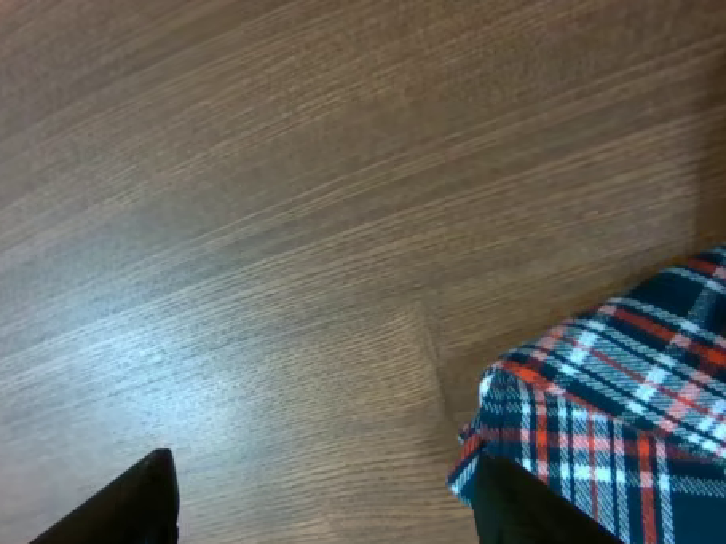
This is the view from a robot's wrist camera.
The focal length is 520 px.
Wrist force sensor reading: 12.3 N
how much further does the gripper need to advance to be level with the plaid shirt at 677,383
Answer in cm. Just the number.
8.5
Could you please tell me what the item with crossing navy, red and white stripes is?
It is a piece of folded plaid cloth, possibly a shirt.
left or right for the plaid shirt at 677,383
right
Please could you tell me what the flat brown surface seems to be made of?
It seems to be made of wood or a wood-look material.
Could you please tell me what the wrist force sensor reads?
12.3 N
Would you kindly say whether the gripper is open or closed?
The gripper is open.
